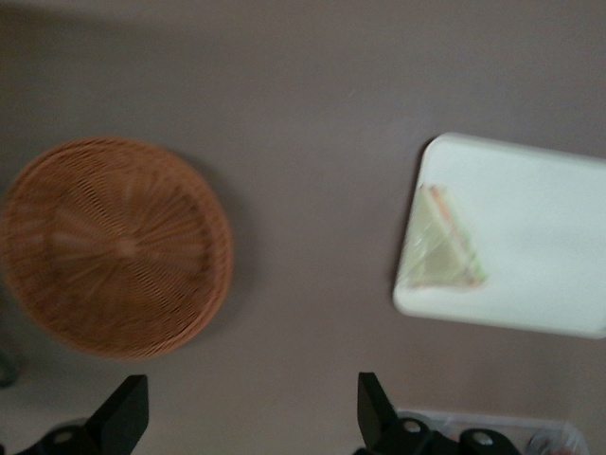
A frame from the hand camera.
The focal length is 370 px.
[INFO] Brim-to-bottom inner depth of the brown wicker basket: 0.04 metres
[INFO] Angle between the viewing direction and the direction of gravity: 10°
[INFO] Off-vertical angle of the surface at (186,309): 49°
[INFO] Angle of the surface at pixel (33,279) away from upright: 48°
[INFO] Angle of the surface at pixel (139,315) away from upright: 65°
